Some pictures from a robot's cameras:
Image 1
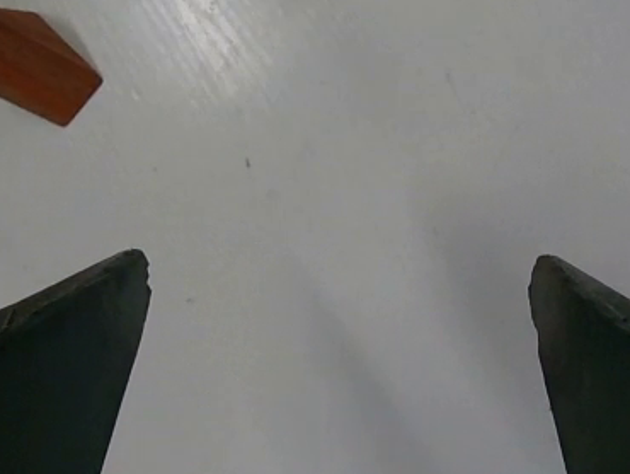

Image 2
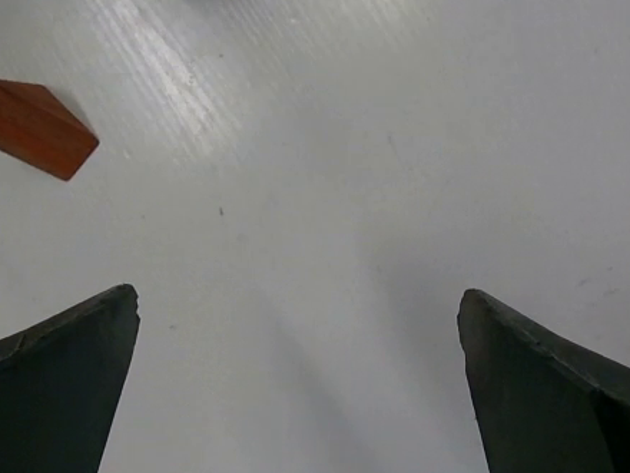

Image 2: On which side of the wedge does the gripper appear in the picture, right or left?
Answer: Right.
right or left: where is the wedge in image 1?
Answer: Left.
